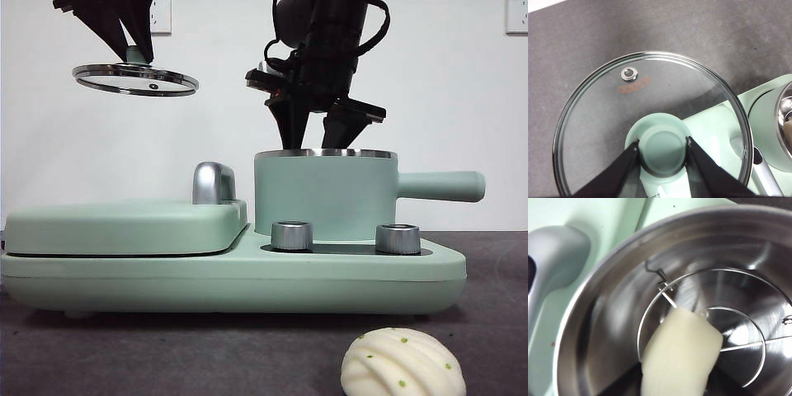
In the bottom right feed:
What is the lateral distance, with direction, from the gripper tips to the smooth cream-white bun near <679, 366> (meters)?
right by 0.002 meters
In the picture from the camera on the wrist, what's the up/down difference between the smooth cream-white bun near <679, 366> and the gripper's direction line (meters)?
up by 0.013 meters
